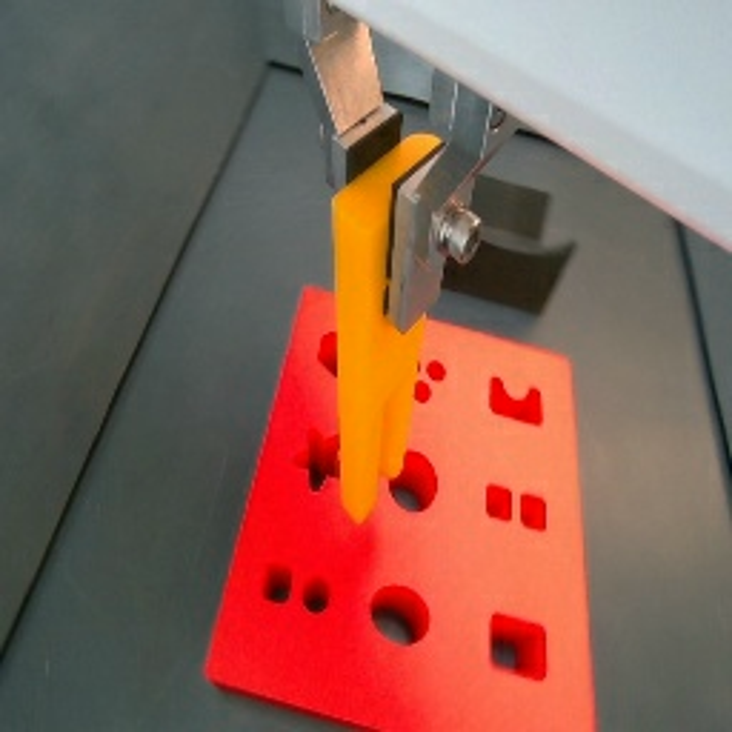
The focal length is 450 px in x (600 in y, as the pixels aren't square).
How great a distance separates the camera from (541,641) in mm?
279

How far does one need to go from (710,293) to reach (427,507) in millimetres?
403

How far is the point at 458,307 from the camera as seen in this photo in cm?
44.8

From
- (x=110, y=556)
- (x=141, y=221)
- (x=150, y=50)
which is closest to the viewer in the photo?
(x=110, y=556)

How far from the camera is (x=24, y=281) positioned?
0.317m

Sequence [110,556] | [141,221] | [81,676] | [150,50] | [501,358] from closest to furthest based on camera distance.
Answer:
[81,676], [110,556], [501,358], [141,221], [150,50]

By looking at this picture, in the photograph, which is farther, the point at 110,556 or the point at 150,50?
the point at 150,50

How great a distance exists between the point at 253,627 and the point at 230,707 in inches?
2.28

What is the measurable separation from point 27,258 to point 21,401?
78 millimetres

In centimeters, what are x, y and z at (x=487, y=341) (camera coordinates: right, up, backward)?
(10.7, 1.7, -36.9)

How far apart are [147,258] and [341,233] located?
0.340m

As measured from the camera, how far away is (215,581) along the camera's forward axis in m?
0.319

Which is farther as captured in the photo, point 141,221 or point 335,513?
point 141,221

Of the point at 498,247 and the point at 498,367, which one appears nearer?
the point at 498,367

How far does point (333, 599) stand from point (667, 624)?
259 millimetres

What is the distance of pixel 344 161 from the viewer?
0.394 ft

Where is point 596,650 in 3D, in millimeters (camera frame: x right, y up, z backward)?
(174, -154, -322)

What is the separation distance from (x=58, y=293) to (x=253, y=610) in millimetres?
233

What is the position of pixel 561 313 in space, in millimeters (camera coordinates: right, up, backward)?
(209, 43, -456)

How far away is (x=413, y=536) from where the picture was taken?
29.6 centimetres

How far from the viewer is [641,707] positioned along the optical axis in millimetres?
309

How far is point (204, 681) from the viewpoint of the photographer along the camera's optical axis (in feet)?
0.960

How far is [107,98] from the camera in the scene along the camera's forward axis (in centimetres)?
38.7
